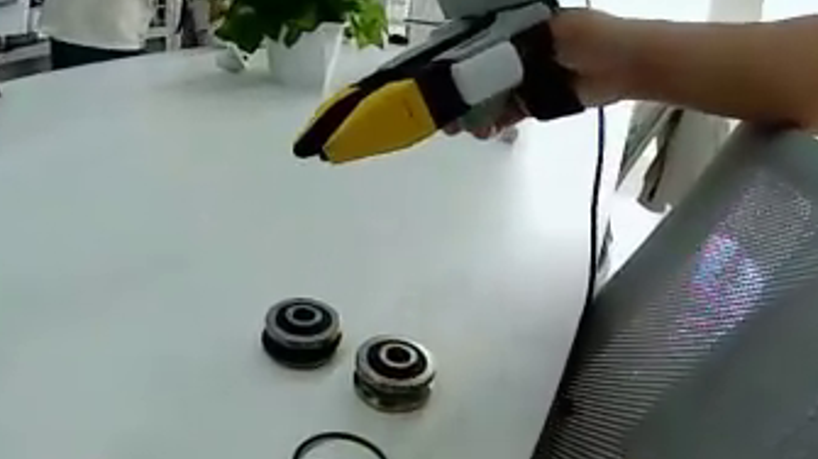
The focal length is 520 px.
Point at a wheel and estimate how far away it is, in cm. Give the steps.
Position in the image: (304, 330)
Edge pixels: (262, 333), (340, 333)
Size in the image = 340 - 262 = 78 px
Physical size: about 4.2 cm
Depth = focal length * physical size / size in the image = 520 * 4.2 / 78 = 28.0 cm
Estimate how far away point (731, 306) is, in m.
0.225
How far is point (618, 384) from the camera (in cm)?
28.5
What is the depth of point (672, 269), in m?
0.307
